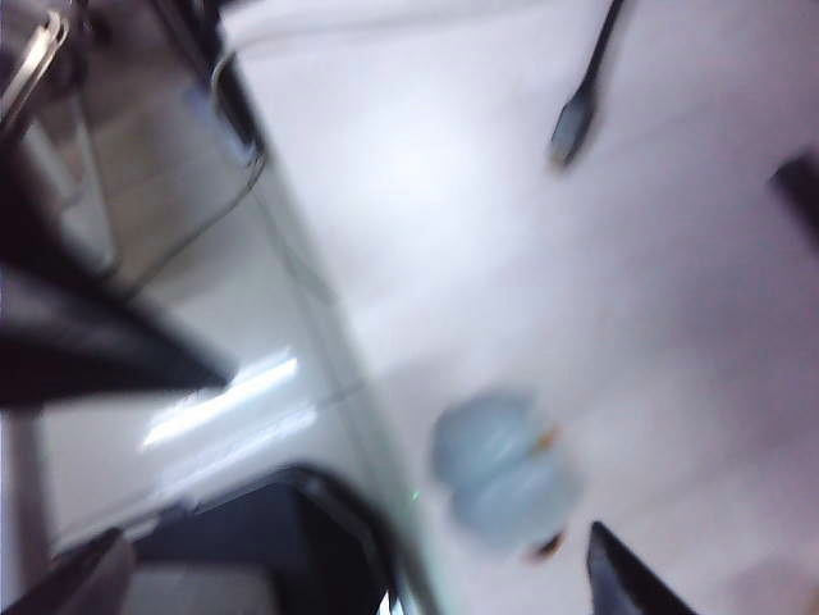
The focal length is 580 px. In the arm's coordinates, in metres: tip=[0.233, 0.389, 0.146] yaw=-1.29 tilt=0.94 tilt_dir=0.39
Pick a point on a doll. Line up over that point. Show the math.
Doll: pixel (506, 473)
Going straight down, the gripper lands at: (439, 539)
Gap right in the image ≈ 0.024 m
Gap up in the image ≈ 0.015 m
Image right, in the arm's axes = (cos(yaw), sin(yaw)) = (cos(-1.29), sin(-1.29)) = (0.277, -0.961)
Image up, in the arm's axes = (-sin(yaw), cos(yaw)) = (0.961, 0.277)
Move = gap right * image right + gap up * image up = 0.024 * (0.277, -0.961) + 0.015 * (0.961, 0.277) = (0.021, -0.019) m
Target = tip + move = (0.233, 0.389) + (0.021, -0.019) = (0.254, 0.370) m
Length of the move = sqrt(0.021^2 + (-0.019)^2) = 0.028 m
Lined up before moving (within 0.02 m)? 0.028 >= 0.02, so no
